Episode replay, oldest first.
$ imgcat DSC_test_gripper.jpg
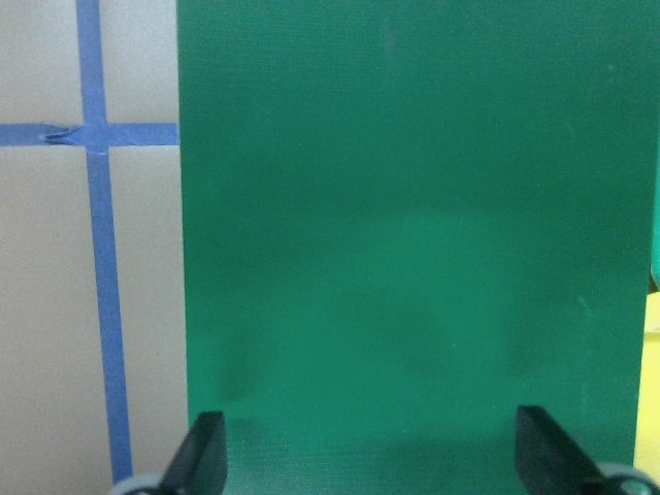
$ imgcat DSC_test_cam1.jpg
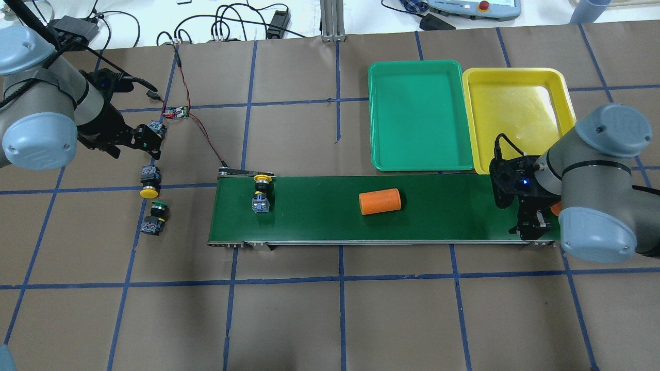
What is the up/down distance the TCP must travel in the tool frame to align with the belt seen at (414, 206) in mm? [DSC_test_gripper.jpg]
71 up
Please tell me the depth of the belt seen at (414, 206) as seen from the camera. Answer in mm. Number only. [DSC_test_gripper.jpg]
150
